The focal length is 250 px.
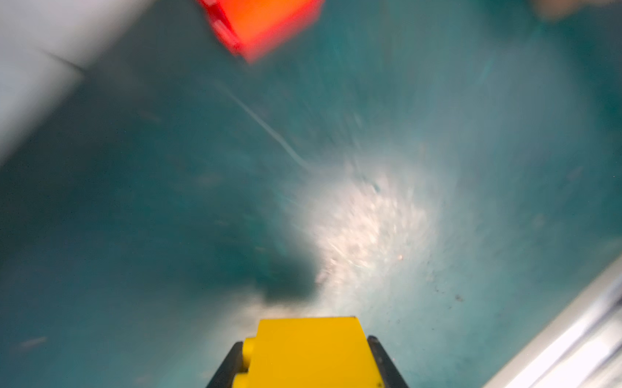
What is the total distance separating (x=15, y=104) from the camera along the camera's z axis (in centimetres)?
9.8

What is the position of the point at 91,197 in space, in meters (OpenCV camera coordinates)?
(-0.100, 0.002, 0.109)

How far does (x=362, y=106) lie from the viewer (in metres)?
0.13

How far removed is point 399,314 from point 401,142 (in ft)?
0.30

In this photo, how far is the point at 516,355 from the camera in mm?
160

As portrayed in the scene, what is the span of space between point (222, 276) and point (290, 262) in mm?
35

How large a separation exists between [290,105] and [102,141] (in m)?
0.09

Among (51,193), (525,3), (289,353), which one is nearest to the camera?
(289,353)

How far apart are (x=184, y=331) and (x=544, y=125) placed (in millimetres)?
223

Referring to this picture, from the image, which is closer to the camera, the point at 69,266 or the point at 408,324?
the point at 69,266

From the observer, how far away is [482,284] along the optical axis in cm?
14.9

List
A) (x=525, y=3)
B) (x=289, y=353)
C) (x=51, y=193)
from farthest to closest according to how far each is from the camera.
(x=525, y=3) → (x=51, y=193) → (x=289, y=353)

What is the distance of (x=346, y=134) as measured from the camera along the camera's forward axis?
0.13m

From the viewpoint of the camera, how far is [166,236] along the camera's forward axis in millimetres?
117

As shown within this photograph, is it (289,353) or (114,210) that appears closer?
(289,353)

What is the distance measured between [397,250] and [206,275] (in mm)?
103

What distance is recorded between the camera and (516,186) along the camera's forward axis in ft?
0.48

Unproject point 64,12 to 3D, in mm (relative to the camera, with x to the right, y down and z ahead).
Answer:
(-97, -67, 97)

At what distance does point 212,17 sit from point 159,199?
7.8 centimetres

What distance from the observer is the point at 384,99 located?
12.7 centimetres

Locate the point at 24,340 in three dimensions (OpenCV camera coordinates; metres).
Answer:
(-0.136, 0.065, 0.111)

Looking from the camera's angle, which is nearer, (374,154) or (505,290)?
(374,154)

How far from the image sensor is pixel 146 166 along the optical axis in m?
0.11
